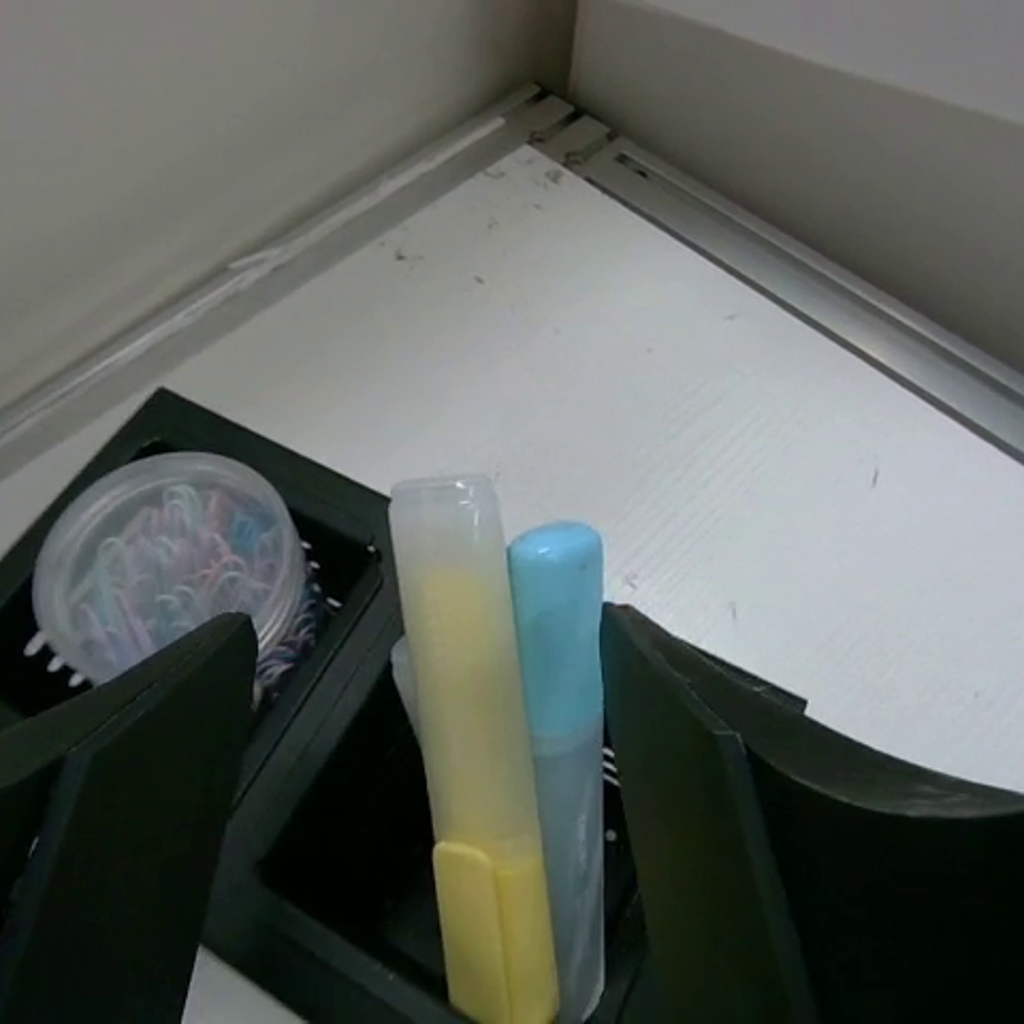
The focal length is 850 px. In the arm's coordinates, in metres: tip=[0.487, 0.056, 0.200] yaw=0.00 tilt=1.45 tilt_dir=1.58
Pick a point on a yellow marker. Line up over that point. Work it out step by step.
Yellow marker: pixel (444, 521)
Going straight down, the gripper lands at: (431, 644)
Offset right in the picture ≈ 0.004 m
Offset up in the picture ≈ 0.018 m
Picture right, in the arm's axes = (cos(yaw), sin(yaw)) = (cos(0.00), sin(0.00)) = (1.000, 0.000)
Picture up, in the arm's axes = (-sin(yaw), cos(yaw)) = (0.000, 1.000)
Move = offset right · picture right + offset up · picture up = 0.004 · (1.000, 0.000) + 0.018 · (0.000, 1.000) = (0.004, 0.018) m
Goal = tip + move = (0.487, 0.056) + (0.004, 0.018) = (0.491, 0.074) m
Length of the move = √(0.004² + 0.018²) = 0.018 m
Lined up before the move (within 0.02 m)? 0.018 < 0.02, so yes
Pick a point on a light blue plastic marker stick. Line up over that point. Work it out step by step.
Light blue plastic marker stick: pixel (553, 560)
Going straight down, the gripper lands at: (431, 644)
Offset right in the picture ≈ 0.024 m
Offset up in the picture ≈ 0.017 m
Picture right, in the arm's axes = (cos(yaw), sin(yaw)) = (cos(0.00), sin(0.00)) = (1.000, 0.000)
Picture up, in the arm's axes = (-sin(yaw), cos(yaw)) = (0.000, 1.000)
Move = offset right · picture right + offset up · picture up = 0.024 · (1.000, 0.000) + 0.017 · (0.000, 1.000) = (0.024, 0.017) m
Goal = tip + move = (0.487, 0.056) + (0.024, 0.017) = (0.511, 0.073) m
Length of the move = √(0.024² + 0.017²) = 0.029 m
Lined up before the move (within 0.02 m)? 0.029 ≥ 0.02, so no
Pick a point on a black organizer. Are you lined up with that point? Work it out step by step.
Black organizer: pixel (321, 901)
Going straight down, the gripper lands at: (431, 644)
Offset right in the picture ≈ -0.028 m
Offset up in the picture ≈ -0.037 m
Picture right, in the arm's axes = (cos(yaw), sin(yaw)) = (cos(0.00), sin(0.00)) = (1.000, 0.000)
Picture up, in the arm's axes = (-sin(yaw), cos(yaw)) = (0.000, 1.000)
Move = offset right · picture right + offset up · picture up = -0.028 · (1.000, 0.000) + (-0.037) · (0.000, 1.000) = (-0.028, -0.037) m
Goal = tip + move = (0.487, 0.056) + (-0.028, -0.037) = (0.459, 0.019) m
Length of the move = √((-0.028)² + (-0.037)²) = 0.046 m
Lined up (within 0.02 m)? 0.046 ≥ 0.02, so no
